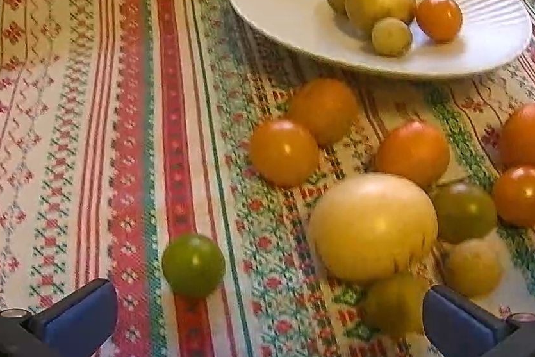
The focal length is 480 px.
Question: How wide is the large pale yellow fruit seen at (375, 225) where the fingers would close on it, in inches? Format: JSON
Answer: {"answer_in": 2.0}

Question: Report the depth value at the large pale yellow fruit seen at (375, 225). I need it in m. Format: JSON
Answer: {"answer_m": 0.180}

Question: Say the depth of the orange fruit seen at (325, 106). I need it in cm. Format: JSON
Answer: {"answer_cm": 25.0}

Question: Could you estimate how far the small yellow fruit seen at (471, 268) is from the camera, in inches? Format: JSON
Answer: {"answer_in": 7.5}

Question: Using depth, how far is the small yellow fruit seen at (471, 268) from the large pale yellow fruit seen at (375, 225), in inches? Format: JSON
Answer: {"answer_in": 2.0}

